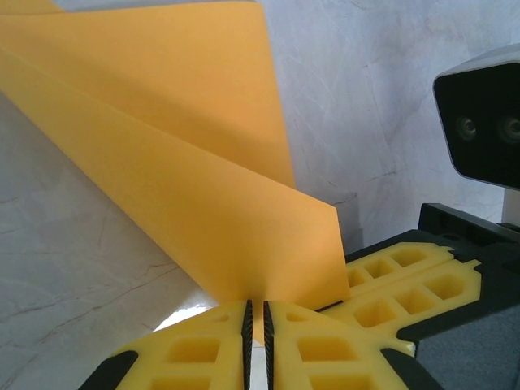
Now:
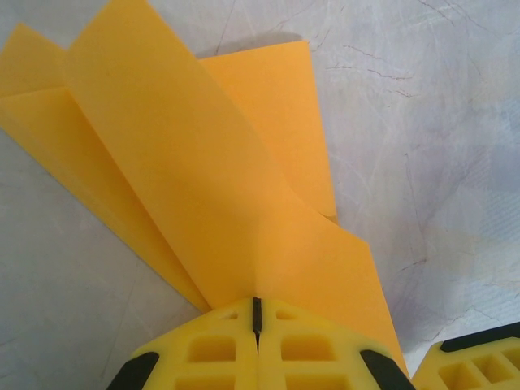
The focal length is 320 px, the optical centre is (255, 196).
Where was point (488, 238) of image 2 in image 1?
hidden
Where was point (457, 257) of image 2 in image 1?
[426, 174]
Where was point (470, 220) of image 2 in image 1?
[436, 139]
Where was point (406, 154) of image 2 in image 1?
[366, 66]
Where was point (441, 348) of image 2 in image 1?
moved
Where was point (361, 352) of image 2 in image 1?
on the gripper
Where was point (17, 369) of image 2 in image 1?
[22, 223]
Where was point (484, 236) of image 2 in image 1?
hidden
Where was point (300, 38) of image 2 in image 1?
out of view
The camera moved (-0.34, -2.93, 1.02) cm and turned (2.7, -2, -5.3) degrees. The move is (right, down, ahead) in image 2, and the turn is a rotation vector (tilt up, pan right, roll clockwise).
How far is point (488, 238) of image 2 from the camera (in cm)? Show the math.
Match in image 1: hidden, so can't triangulate
Estimated depth ≈ 20.5 cm
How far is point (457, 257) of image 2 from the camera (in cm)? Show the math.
Match in image 1: (426, 174)
Lens distortion: small
With the camera's turn undone = (426, 174) rotated by (-2.7, 2, 5.3) degrees = (441, 206)
Parallax in y = 206 - 257 = -51 px
Pixels from centre = 206 - 196 = 10 px
Depth = (focal length × move down - pixels from centre × move ahead) / parallax = (320 × (-2.93) - 10 × 1.02) / (-51) = (-937.6 - 10.2) / (-51) = -947.8 / (-51) = 18.6 cm
